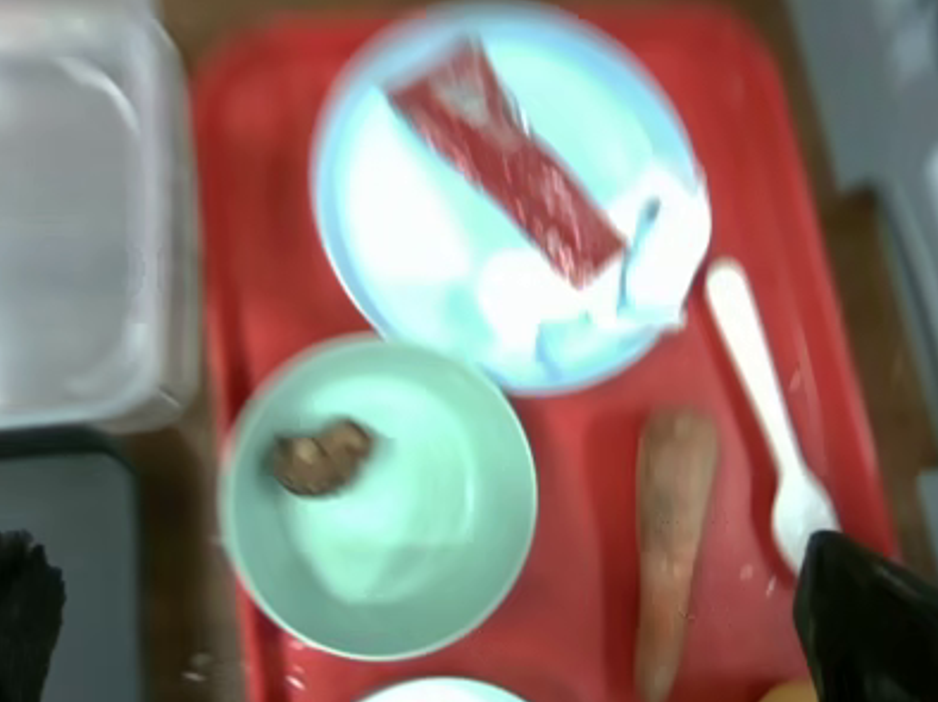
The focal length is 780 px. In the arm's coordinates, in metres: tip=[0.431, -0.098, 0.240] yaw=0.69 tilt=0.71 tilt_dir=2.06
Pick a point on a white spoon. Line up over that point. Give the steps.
White spoon: at (803, 510)
Going straight down, the gripper lands at: (326, 506)
Offset right in the image ~ 0.223 m
Offset up in the image ~ -0.001 m
Image right, in the arm's axes = (cos(yaw), sin(yaw)) = (cos(0.69), sin(0.69)) = (0.771, 0.637)
Image up, in the arm's axes = (-sin(yaw), cos(yaw)) = (-0.637, 0.771)
Move = offset right * image right + offset up * image up = 0.223 * (0.771, 0.637) + (-0.001) * (-0.637, 0.771) = (0.173, 0.141) m
Target = tip + move = (0.431, -0.098) + (0.173, 0.141) = (0.604, 0.043) m
Distance to move = sqrt(0.173**2 + 0.141**2) = 0.223 m
Lined up to begin with (within 0.02 m)? 0.223 >= 0.02, so no
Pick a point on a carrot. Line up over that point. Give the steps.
Carrot: at (677, 446)
Going straight down, the gripper lands at: (326, 506)
Offset right in the image ~ 0.149 m
Offset up in the image ~ 0.026 m
Image right, in the arm's axes = (cos(yaw), sin(yaw)) = (cos(0.69), sin(0.69)) = (0.771, 0.637)
Image up, in the arm's axes = (-sin(yaw), cos(yaw)) = (-0.637, 0.771)
Move = offset right * image right + offset up * image up = 0.149 * (0.771, 0.637) + 0.026 * (-0.637, 0.771) = (0.098, 0.115) m
Target = tip + move = (0.431, -0.098) + (0.098, 0.115) = (0.529, 0.017) m
Distance to move = sqrt(0.098**2 + 0.115**2) = 0.151 m
Lined up to begin with (within 0.02 m)? 0.151 >= 0.02, so no
